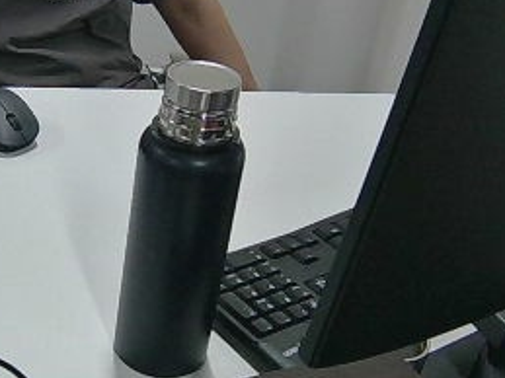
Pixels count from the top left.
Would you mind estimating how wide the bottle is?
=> 6.7 centimeters
